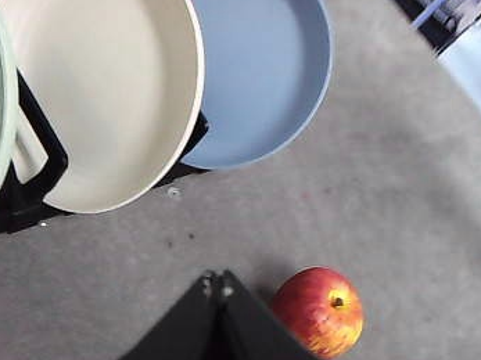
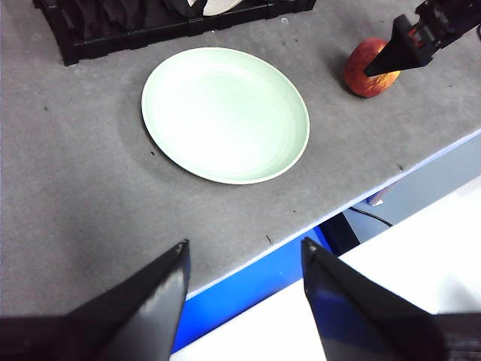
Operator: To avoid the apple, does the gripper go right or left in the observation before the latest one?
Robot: left
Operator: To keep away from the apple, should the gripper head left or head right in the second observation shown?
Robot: left
